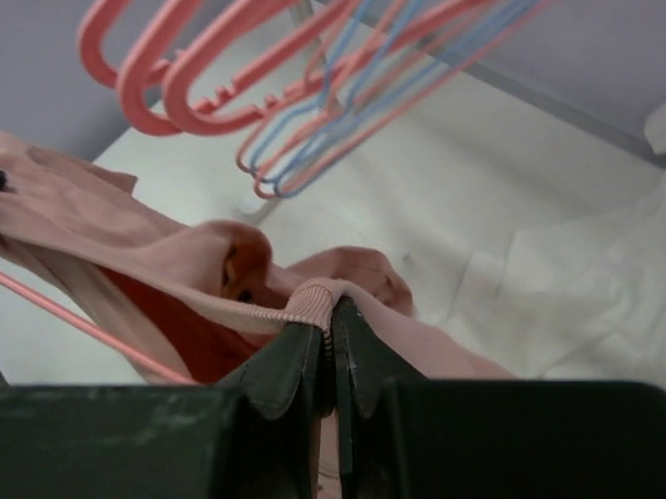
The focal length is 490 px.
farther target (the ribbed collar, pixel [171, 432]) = The ribbed collar
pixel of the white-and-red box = White-and-red box not visible
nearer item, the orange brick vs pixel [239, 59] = No orange brick in view
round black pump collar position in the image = No round black pump collar in view
